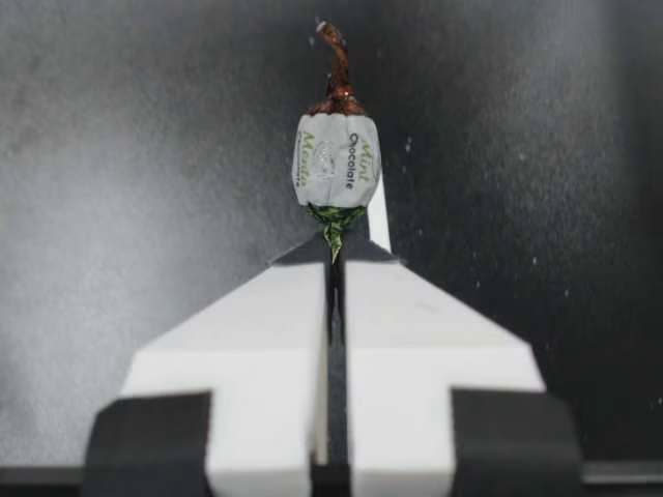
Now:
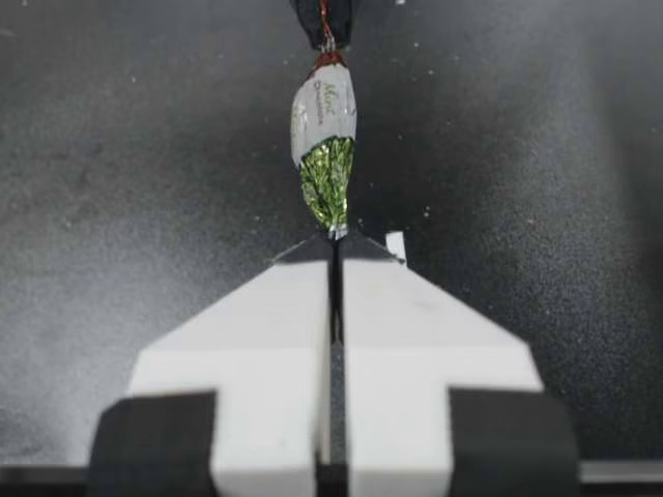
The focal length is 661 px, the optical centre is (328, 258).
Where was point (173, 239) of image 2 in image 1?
[126, 173]
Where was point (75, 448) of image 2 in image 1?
[35, 405]
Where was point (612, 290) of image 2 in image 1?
[605, 237]
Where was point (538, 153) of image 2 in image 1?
[533, 76]
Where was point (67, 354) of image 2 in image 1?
[18, 304]
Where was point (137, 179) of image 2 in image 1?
[80, 100]
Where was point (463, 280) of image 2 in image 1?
[446, 223]
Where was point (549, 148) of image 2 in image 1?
[546, 70]
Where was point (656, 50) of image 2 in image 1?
out of view
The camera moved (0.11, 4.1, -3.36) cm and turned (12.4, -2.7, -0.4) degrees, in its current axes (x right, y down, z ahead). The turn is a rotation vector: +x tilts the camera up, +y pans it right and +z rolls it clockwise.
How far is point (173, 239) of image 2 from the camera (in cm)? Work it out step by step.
In image 1: (126, 173)
Lens distortion: small
With the camera's turn undone = (126, 173) rotated by (-12.4, 2.7, 0.4) degrees = (161, 316)
Disparity in y = 316 - 239 = 77 px
Pixels from centre = 316 - 258 = 58 px
Depth = (focal length * move down - pixels from centre * move ahead) / disparity = (661 * 4.1 - 58 * (-3.36)) / 77 = (2710.1 - (-194.88)) / 77 = 2904.98 / 77 = 37.7 cm
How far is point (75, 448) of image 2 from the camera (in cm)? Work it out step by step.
In image 1: (35, 405)
Lens distortion: small
With the camera's turn undone = (35, 405) rotated by (-12.4, 2.7, 0.4) degrees = (50, 558)
Disparity in y = 558 - 448 = 110 px
Pixels from centre = 558 - 258 = 300 px
Depth = (focal length * move down - pixels from centre * move ahead) / disparity = (661 * 4.1 - 300 * (-3.36)) / 110 = (2710.1 - (-1008)) / 110 = 3718.1 / 110 = 33.8 cm
